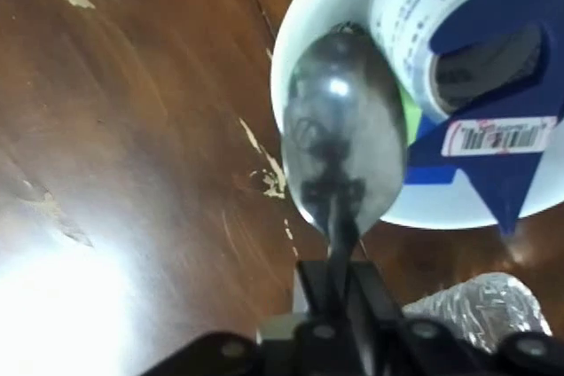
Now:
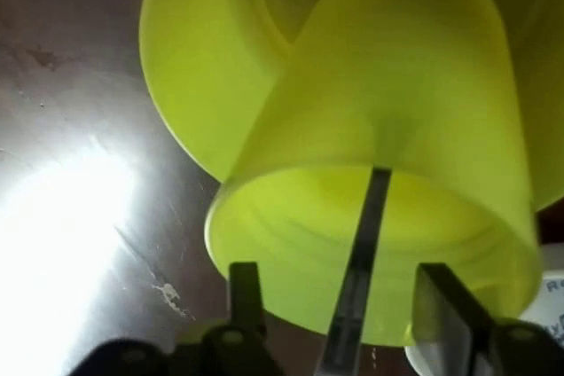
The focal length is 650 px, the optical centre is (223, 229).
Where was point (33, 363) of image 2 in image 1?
out of view
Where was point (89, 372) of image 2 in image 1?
on the gripper
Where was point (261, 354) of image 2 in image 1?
on the gripper
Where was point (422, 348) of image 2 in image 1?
on the gripper
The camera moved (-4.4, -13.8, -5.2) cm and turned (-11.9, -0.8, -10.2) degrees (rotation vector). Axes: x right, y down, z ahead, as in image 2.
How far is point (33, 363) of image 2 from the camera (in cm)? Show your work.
In image 1: out of view, so can't triangulate
Depth ~ 58.1 cm
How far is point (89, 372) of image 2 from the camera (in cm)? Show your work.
In image 1: it moves with the camera, so can't triangulate
Depth ~ 11.2 cm
